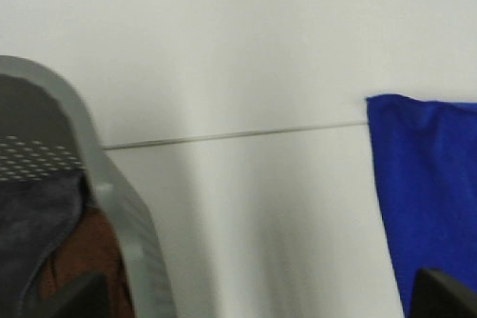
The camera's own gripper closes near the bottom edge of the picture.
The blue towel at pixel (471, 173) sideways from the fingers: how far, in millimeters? It comes to 189 mm right.
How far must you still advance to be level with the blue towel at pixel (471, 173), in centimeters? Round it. The blue towel at pixel (471, 173) is 28 cm ahead.
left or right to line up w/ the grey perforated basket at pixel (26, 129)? Going by the photo, left.
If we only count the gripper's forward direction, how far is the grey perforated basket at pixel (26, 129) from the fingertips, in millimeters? 162 mm.
